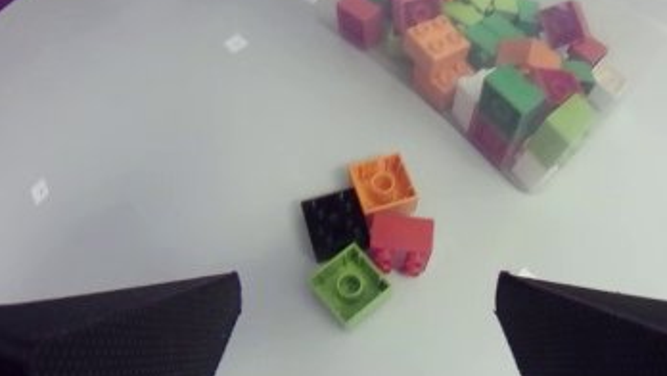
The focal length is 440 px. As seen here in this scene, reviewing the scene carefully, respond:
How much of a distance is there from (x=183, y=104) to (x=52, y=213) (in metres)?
0.131

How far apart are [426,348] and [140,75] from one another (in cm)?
29.9

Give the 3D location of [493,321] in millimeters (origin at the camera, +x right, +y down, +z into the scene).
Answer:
(87, 75, 222)

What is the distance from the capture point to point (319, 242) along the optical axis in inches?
9.17

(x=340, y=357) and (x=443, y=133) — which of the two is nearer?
(x=340, y=357)

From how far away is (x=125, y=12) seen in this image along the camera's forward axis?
0.382 meters

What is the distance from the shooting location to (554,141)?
202 mm

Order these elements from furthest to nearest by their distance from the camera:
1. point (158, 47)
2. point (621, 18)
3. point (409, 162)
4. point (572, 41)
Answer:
point (158, 47) > point (409, 162) > point (572, 41) > point (621, 18)

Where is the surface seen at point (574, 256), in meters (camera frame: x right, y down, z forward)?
(0.146, 0.043, 0.235)

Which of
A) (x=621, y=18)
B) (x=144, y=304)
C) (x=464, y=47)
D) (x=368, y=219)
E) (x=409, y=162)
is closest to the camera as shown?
(x=144, y=304)

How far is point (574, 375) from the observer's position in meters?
0.065

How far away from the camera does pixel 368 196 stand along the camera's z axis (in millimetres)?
247

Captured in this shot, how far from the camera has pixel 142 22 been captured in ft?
1.213

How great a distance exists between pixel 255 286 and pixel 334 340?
54 mm

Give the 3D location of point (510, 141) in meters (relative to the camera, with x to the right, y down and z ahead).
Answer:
(0.101, -0.027, 0.234)

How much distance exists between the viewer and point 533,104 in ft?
0.636

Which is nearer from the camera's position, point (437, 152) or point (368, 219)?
point (368, 219)

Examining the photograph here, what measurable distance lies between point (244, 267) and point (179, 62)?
189mm

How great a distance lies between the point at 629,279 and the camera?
0.732ft

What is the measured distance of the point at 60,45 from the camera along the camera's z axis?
0.371 m

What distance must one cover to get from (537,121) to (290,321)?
16.8 cm

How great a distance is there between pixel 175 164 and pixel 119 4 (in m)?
0.234

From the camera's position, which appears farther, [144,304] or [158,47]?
[158,47]
